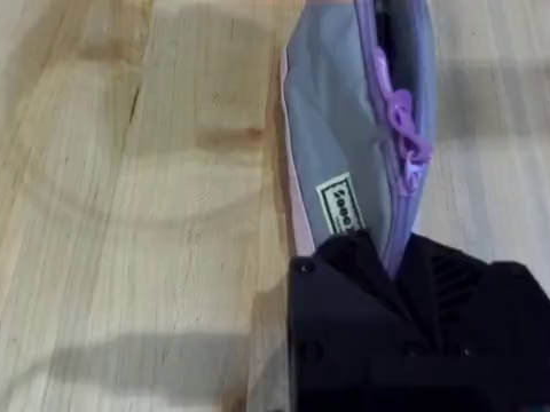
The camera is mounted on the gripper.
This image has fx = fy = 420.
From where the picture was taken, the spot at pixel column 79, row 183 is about 26.4cm away.
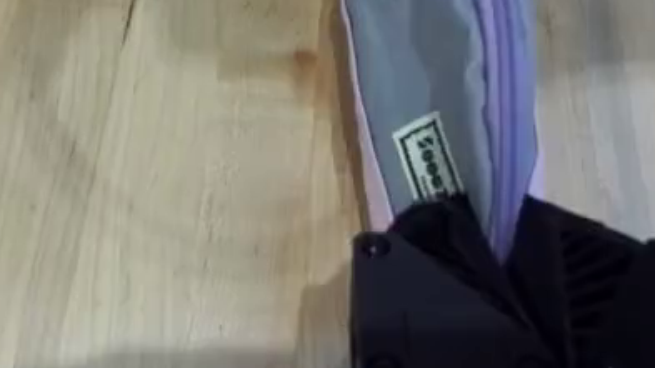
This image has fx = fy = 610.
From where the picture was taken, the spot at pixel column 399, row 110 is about 20.7cm away.
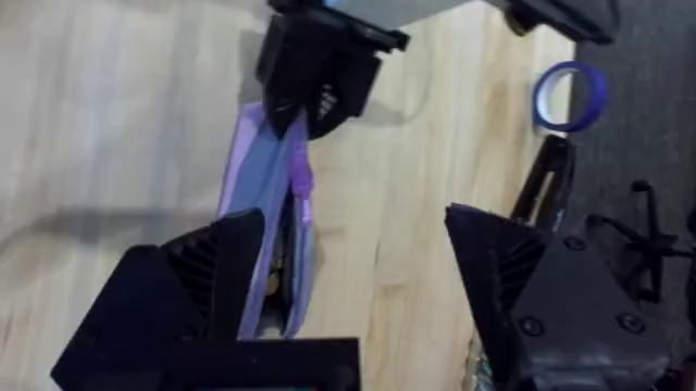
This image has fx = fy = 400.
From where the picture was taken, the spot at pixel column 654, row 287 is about 214.8cm away.
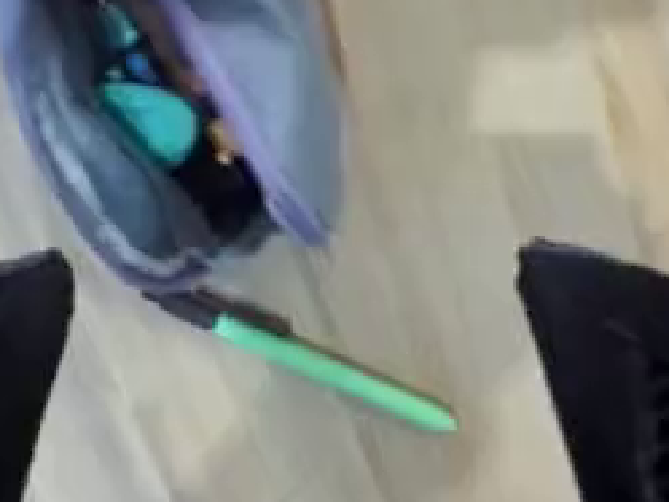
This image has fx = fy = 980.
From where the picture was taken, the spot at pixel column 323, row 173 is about 33.6cm away.
